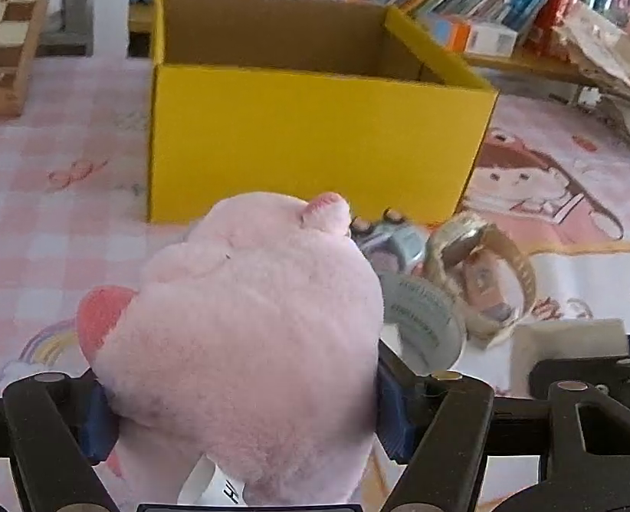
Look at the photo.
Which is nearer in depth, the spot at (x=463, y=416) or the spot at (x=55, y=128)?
The spot at (x=463, y=416)
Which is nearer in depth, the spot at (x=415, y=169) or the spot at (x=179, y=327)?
The spot at (x=179, y=327)
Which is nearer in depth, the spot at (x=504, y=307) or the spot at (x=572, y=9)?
The spot at (x=504, y=307)
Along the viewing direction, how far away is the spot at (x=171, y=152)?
35.3 cm
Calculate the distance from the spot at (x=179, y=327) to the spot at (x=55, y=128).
41.6 cm
